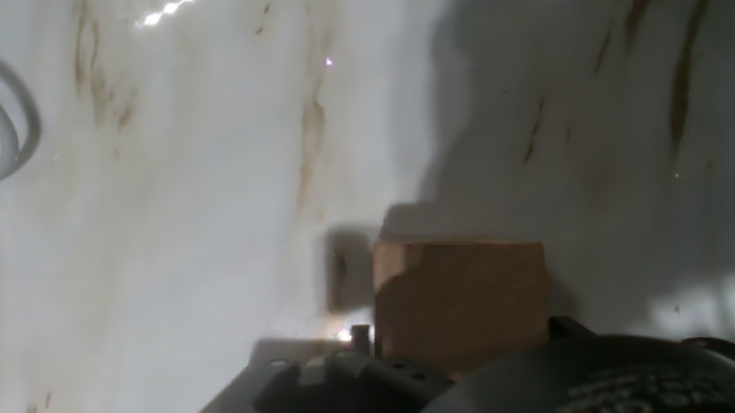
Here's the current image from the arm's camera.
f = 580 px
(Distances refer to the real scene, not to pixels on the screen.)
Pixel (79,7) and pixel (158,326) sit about 151 millimetres from each other.
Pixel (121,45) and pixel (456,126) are 157 millimetres apart.
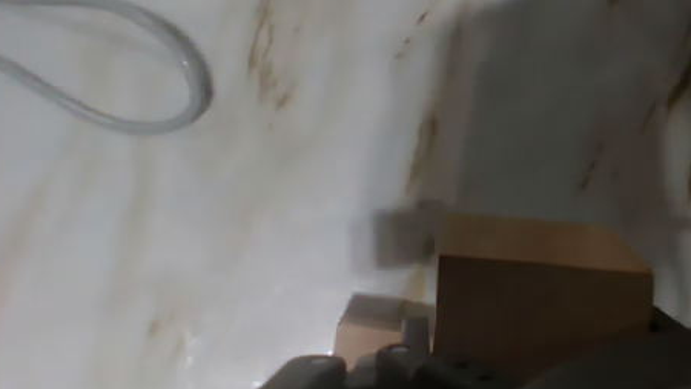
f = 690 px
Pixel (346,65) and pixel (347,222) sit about 92 millimetres from each other.
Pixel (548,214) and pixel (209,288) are 196 millimetres apart.
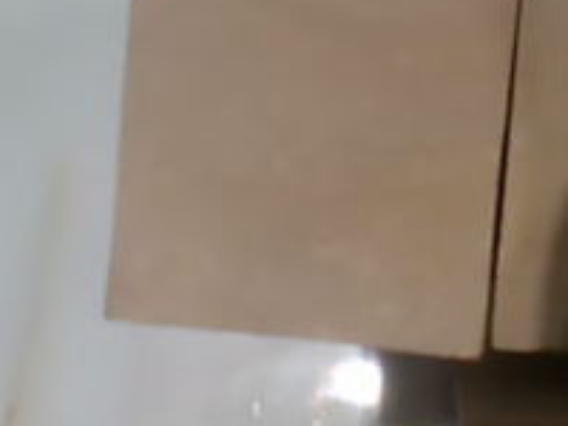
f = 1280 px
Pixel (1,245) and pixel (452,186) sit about 110 millimetres from each other.
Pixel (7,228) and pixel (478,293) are 112 millimetres apart.
